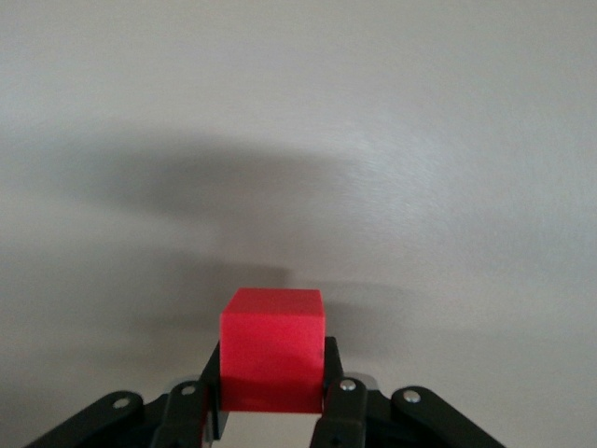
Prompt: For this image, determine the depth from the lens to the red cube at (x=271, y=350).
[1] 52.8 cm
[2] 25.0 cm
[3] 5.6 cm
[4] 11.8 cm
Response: 4

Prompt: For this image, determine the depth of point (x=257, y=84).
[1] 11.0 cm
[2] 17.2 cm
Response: 2

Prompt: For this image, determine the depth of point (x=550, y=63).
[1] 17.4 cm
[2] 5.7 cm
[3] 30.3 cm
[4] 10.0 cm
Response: 1

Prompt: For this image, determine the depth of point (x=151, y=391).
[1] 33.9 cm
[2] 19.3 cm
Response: 2

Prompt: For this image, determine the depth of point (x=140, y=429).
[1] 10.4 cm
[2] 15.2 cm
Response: 1

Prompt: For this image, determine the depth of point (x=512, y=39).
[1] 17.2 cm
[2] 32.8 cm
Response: 1

